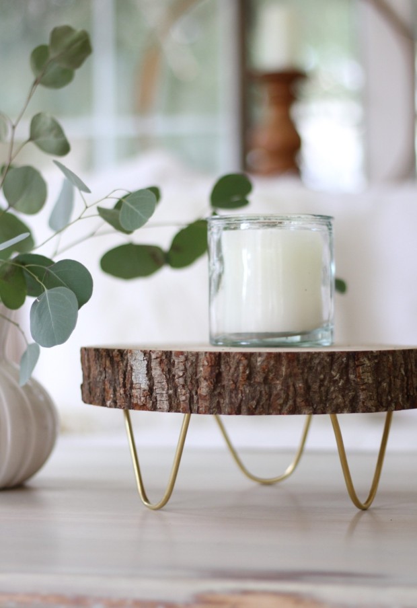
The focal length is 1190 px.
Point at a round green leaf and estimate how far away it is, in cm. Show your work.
Location: (132, 261)
Endpoints: (100, 263), (164, 257)
Size in the image = √((164 − 100)² + (263 − 257)²) = 64 px
True size ≈ 5.5 cm
Depth = focal length × true size ÷ size in the image = 1190 × 5.5 ÷ 64 = 102.3 cm
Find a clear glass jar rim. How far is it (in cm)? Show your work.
Location: (272, 218)
Endpoints: (206, 218), (333, 217)
Size in the image = √((333 − 206)² + (218 − 217)²) = 127 px
True size ≈ 9.8 cm
Depth = focal length × true size ÷ size in the image = 1190 × 9.8 ÷ 127 = 91.8 cm
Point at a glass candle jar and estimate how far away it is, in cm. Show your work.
Location: (271, 280)
Endpoints: (264, 216), (278, 345)
Size in the image = √((278 − 264)² + (345 − 216)²) = 130 px
True size ≈ 10.1 cm
Depth = focal length × true size ÷ size in the image = 1190 × 10.1 ÷ 130 = 92.5 cm
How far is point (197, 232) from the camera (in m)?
1.024
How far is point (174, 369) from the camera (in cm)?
84.3
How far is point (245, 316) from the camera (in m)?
0.924
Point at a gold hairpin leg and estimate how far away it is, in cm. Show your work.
Location: (174, 465)
Endpoints: (128, 411), (155, 509)
Size in the image = √((155 − 128)² + (509 − 411)²) = 102 px
True size ≈ 7.9 cm
Depth = focal length × true size ÷ size in the image = 1190 × 7.9 ÷ 102 = 92.2 cm
